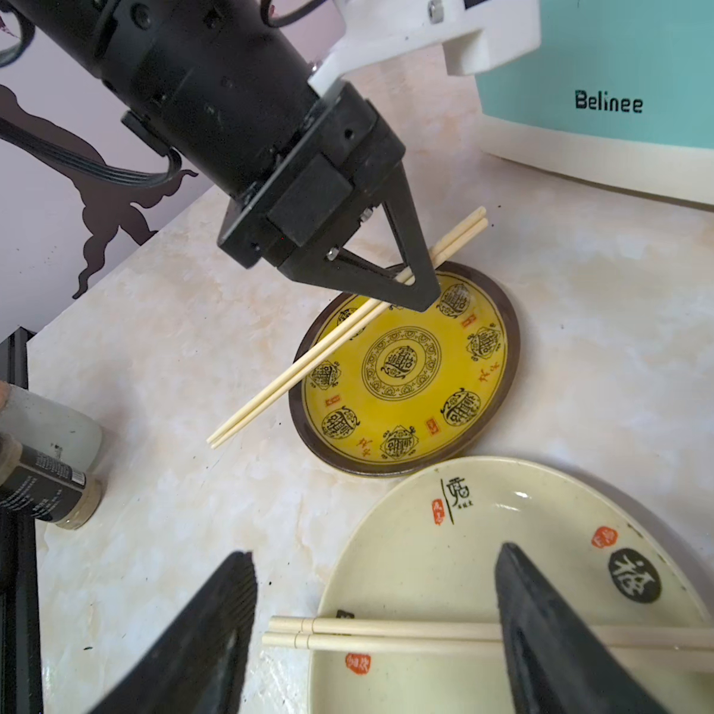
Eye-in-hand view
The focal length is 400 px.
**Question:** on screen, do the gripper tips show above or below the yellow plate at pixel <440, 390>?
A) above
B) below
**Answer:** B) below

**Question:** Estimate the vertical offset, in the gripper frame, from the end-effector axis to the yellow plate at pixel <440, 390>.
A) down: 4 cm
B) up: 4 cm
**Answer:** A) down: 4 cm

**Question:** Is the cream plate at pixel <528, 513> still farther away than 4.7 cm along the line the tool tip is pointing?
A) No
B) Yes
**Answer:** B) Yes

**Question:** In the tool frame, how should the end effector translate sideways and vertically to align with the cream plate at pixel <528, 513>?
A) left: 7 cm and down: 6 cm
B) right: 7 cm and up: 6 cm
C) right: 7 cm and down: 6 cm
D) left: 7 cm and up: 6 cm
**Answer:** C) right: 7 cm and down: 6 cm

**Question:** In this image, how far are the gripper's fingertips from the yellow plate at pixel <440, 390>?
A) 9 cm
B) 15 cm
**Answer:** B) 15 cm

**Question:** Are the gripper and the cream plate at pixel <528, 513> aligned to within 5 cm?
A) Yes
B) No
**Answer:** B) No

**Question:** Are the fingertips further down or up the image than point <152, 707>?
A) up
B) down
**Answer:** A) up

